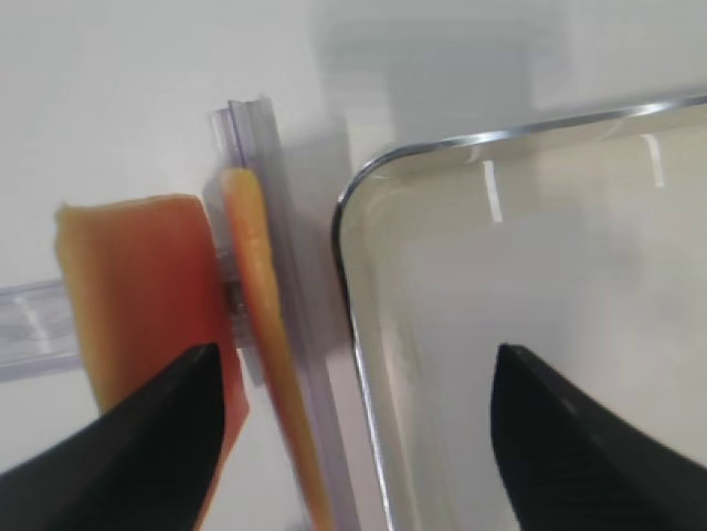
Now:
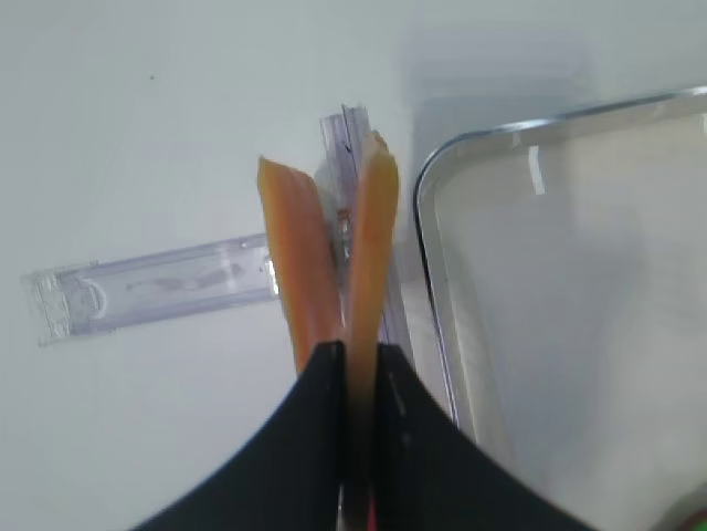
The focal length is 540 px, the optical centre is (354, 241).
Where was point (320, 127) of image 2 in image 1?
[210, 124]
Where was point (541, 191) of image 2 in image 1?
[499, 219]
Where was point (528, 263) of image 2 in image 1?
[481, 308]
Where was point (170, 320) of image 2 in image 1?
[11, 378]
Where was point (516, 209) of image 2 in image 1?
[468, 240]
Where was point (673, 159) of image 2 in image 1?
[664, 182]
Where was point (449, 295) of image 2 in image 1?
[381, 348]
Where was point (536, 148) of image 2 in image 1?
[491, 164]
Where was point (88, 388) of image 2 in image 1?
out of view
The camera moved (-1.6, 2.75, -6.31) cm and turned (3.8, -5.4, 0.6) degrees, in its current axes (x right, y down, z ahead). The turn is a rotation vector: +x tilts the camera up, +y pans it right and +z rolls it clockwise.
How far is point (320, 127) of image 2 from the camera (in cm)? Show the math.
Match in image 1: (210, 124)
Lens distortion: small
Corrected for the turn = (210, 124) rotated by (-3.8, 5.4, -0.6) degrees = (264, 164)
Disparity in x = 264 − 320 = -56 px
Pixels from centre = 264 − 354 = -90 px
Depth = (focal length × move right − pixels from centre × move ahead) / disparity = (540 × (-1.6) − (-90) × (-6.31)) / (-56) = (-864 − 567.9) / (-56) = -1431.9 / (-56) = 25.6 cm
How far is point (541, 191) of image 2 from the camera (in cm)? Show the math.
Match in image 1: (499, 219)
Lens distortion: small
Corrected for the turn = (499, 219) rotated by (-3.8, 5.4, -0.6) degrees = (555, 253)
Disparity in y = 253 − 191 = 62 px
Pixels from centre = 253 − 241 = 12 px
Depth = (focal length × move down − pixels from centre × move ahead) / disparity = (540 × 2.75 − 12 × (-6.31)) / 62 = (1485 − (-75.72)) / 62 = 1560.72 / 62 = 25.2 cm
